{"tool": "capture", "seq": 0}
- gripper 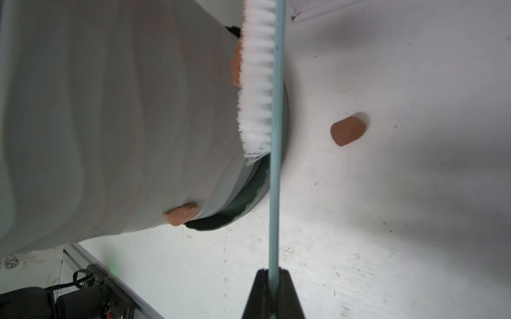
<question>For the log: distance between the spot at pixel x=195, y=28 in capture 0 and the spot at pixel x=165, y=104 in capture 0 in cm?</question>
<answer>5.1cm.</answer>
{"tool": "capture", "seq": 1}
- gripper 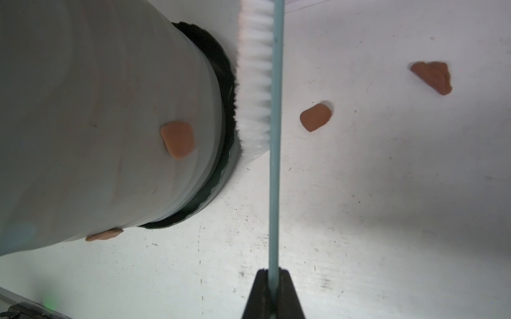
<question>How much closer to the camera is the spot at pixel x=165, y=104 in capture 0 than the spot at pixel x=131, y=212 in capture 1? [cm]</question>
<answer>3.2cm.</answer>
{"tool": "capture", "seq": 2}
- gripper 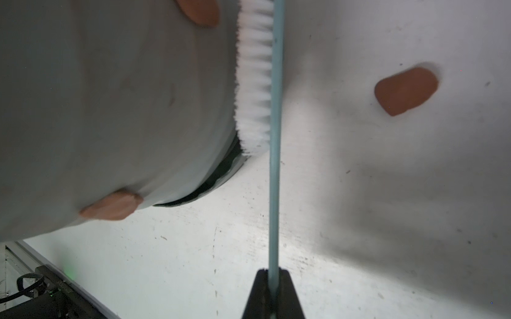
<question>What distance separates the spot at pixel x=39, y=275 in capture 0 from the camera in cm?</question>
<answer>55.3cm.</answer>
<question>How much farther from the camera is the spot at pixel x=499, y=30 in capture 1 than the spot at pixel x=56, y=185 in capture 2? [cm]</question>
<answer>7.4cm.</answer>
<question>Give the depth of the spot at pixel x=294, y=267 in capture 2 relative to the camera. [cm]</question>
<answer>14.2cm.</answer>
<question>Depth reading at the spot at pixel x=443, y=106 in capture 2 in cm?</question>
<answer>10.1cm.</answer>
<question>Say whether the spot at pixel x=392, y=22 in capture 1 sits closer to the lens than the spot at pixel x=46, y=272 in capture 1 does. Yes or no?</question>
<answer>Yes.</answer>
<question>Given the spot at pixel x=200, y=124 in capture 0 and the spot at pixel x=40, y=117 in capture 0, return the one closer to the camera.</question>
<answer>The spot at pixel x=40, y=117 in capture 0.</answer>
